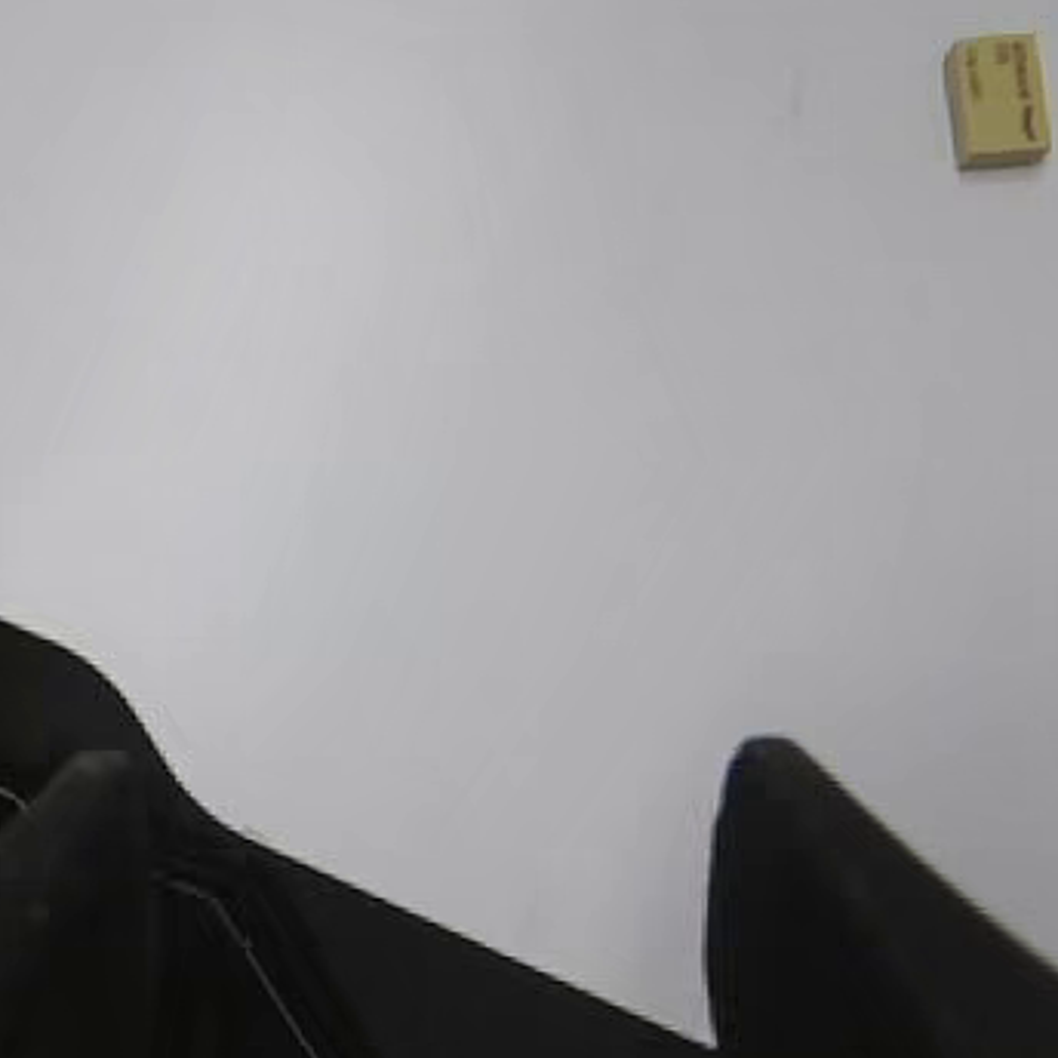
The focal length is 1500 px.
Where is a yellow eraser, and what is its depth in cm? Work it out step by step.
Pixel: (1001, 109)
Endpoints: (989, 39), (1007, 164)
Apparent size = √((1007 - 989)² + (164 - 39)²) = 126 px
Real size ≈ 3.3 cm
Depth = focal length × real size / apparent size = 1500 × 3.3 / 126 = 39.3 cm
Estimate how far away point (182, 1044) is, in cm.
93.5
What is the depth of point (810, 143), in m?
0.395
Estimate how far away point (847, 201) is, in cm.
39.2
